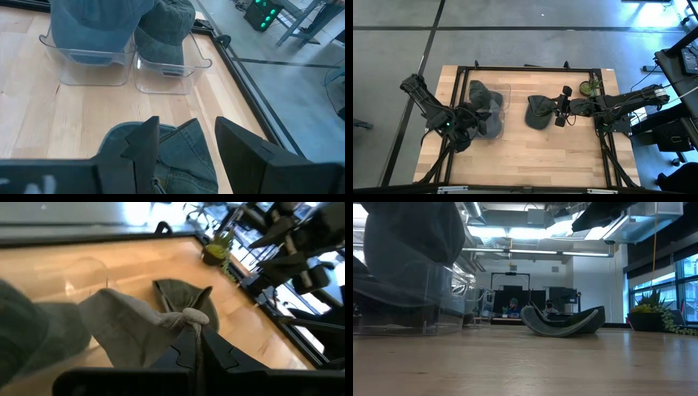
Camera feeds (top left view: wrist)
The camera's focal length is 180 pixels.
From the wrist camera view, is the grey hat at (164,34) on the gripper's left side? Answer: yes
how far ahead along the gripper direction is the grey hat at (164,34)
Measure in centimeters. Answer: 36.4 centimeters.
